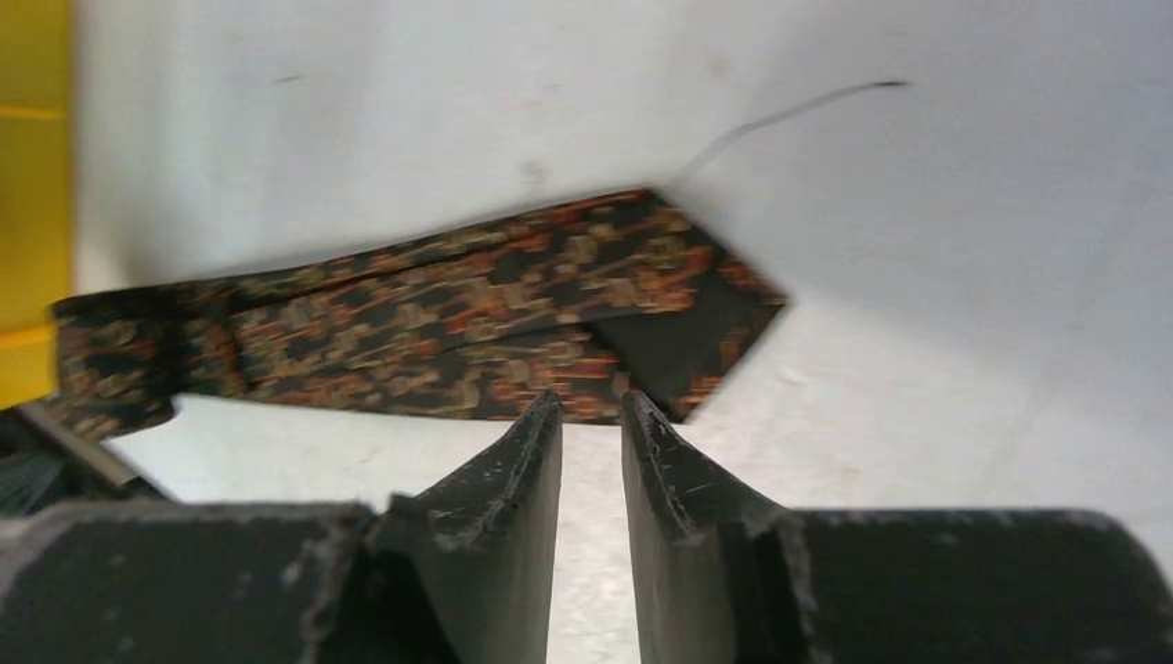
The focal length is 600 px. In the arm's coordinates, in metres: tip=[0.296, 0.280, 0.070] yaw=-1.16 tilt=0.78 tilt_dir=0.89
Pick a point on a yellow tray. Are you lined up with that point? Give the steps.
Yellow tray: at (35, 255)
Spot straight below the gripper: (660, 354)
Gap right in the image ≈ -0.342 m
Gap up in the image ≈ 0.028 m
Image right, in the arm's axes = (cos(yaw), sin(yaw)) = (cos(-1.16), sin(-1.16)) = (0.399, -0.917)
Image up, in the arm's axes = (-sin(yaw), cos(yaw)) = (0.917, 0.399)
Move = gap right × image right + gap up × image up = -0.342 × (0.399, -0.917) + 0.028 × (0.917, 0.399) = (-0.111, 0.325) m
Goal = tip + move = (0.296, 0.280) + (-0.111, 0.325) = (0.185, 0.605) m
Length of the move = √((-0.111)² + 0.325²) = 0.343 m
Lined up (within 0.02 m)? 0.343 ≥ 0.02, so no
